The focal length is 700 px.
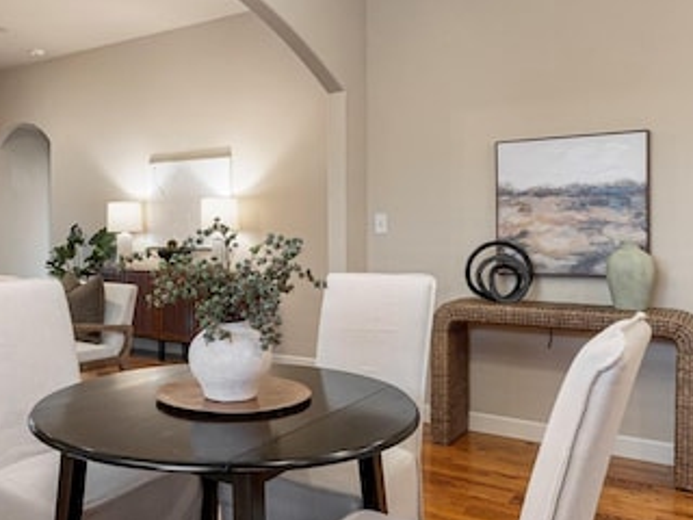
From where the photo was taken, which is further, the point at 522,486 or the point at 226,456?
the point at 522,486

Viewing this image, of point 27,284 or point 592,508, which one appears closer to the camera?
point 592,508

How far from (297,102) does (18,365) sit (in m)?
3.73

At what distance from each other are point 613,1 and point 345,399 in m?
2.80

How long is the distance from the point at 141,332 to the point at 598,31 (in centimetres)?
388

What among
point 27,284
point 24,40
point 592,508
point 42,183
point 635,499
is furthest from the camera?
point 42,183

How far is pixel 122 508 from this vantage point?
72.4 inches

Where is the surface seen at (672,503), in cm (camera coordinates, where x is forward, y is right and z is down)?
(318, 132, 100)

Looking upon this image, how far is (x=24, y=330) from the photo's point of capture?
2.05 metres

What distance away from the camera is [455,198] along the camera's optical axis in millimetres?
4057

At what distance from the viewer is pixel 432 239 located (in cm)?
411

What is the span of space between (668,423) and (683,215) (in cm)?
100

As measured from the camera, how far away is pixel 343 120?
4.04 metres

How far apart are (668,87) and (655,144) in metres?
0.27

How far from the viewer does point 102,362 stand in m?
4.69

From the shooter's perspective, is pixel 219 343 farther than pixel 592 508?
Yes

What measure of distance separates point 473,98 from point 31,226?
5921 mm

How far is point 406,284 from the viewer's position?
2405mm

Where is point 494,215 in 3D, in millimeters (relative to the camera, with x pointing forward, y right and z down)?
(3956, 779, -246)

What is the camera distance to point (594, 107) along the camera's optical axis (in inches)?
147

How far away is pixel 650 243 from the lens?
12.0ft

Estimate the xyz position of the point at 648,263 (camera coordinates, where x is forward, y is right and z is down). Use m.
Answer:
(3.49, 1.37, 0.01)

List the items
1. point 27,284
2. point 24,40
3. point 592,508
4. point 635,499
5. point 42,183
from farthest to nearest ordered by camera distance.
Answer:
point 42,183
point 24,40
point 635,499
point 27,284
point 592,508
